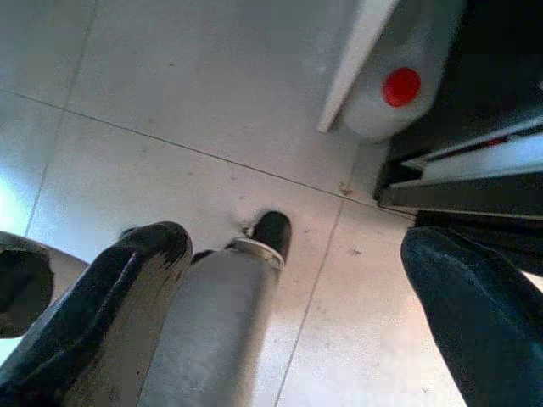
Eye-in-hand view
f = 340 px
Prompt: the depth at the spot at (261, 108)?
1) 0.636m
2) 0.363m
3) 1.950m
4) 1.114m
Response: 1

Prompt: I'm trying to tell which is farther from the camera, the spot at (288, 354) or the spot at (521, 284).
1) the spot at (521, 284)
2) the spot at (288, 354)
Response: 2

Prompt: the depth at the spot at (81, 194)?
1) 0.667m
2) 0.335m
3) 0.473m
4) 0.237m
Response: 1

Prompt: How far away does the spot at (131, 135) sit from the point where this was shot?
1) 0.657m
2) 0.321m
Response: 1

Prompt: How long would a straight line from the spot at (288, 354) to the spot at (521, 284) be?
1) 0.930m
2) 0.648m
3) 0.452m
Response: 2

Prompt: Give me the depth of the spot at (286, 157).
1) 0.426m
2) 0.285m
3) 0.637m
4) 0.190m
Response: 3

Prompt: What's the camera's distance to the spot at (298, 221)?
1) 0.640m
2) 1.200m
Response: 1

